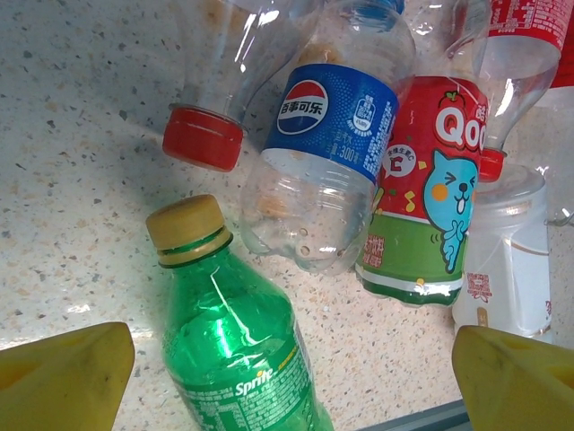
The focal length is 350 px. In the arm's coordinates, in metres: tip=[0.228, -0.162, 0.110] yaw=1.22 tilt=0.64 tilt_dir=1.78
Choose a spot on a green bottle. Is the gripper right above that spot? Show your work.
Green bottle: at (235, 351)
Going straight down, the gripper lands at: (222, 286)
Gap right in the picture: about 0.001 m
Gap up in the picture: about -0.023 m
Picture right, in the arm's axes = (cos(yaw), sin(yaw)) = (cos(1.22), sin(1.22)) = (0.344, 0.939)
Picture up, in the arm's axes = (-sin(yaw), cos(yaw)) = (-0.939, 0.344)
Move = gap right * picture right + gap up * picture up = 0.001 * (0.344, 0.939) + (-0.023) * (-0.939, 0.344) = (0.022, -0.007) m
Target = tip + move = (0.228, -0.162) + (0.022, -0.007) = (0.250, -0.169) m
Length of the move = sqrt(0.022^2 + (-0.007)^2) = 0.023 m
Lined up (within 0.02 m)? 0.023 >= 0.02, so no
